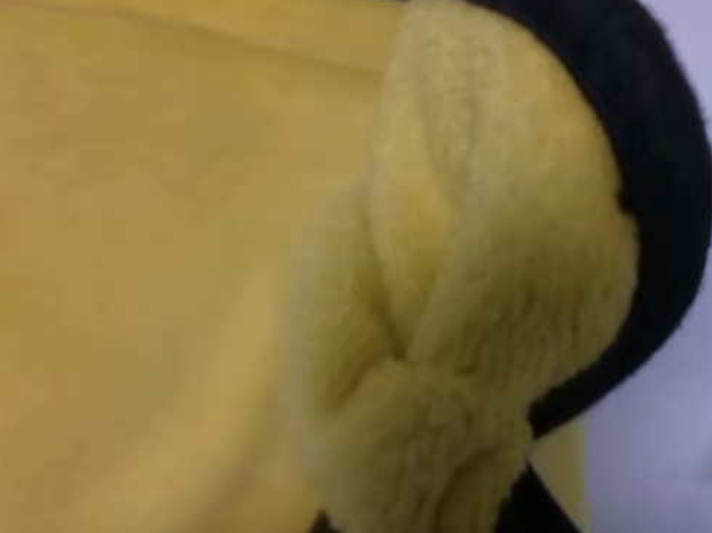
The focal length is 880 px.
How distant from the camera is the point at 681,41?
0.21 metres

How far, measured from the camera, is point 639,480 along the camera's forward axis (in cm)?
23.7

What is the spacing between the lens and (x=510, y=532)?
3.65 inches

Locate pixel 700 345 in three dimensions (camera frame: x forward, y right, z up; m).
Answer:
(0.230, 0.091, -0.021)

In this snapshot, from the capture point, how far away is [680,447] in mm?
237

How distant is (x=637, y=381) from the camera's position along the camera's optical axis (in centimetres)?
22.8

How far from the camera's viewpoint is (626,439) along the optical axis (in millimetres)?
232

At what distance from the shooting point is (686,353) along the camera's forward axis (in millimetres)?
230

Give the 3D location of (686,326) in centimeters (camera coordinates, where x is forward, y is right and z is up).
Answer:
(22.7, 8.6, -1.6)

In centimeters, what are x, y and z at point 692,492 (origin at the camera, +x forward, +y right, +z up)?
(24.3, 9.4, -6.3)

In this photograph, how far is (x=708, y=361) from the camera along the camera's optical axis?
9.15 inches

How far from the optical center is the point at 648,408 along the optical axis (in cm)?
23.1
